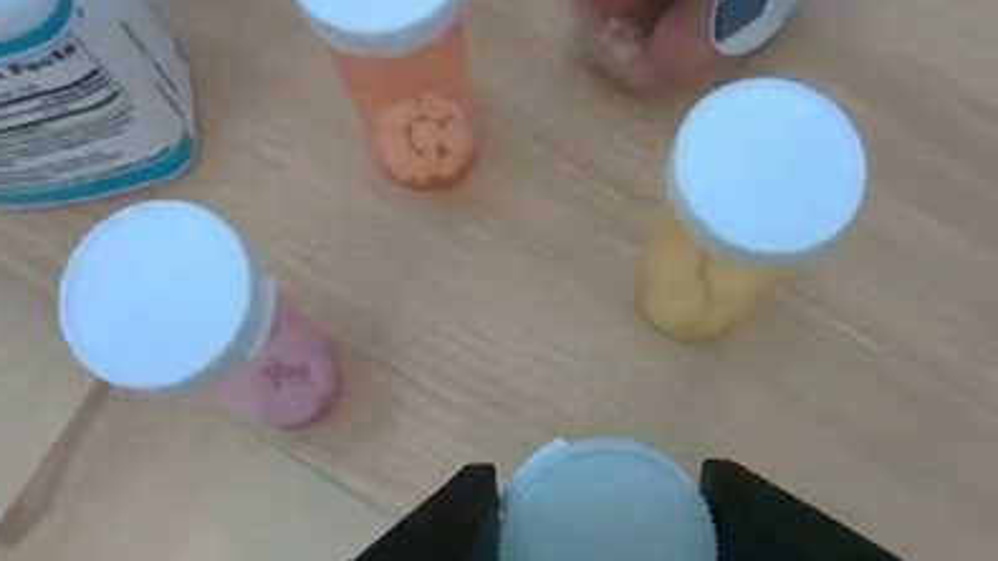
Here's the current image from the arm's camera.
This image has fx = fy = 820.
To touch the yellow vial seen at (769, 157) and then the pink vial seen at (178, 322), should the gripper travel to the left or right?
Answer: left
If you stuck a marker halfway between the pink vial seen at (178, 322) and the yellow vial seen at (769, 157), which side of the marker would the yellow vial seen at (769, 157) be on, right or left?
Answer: right
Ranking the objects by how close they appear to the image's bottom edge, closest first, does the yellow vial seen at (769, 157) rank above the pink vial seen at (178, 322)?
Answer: no
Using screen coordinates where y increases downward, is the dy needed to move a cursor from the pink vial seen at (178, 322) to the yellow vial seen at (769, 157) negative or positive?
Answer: negative
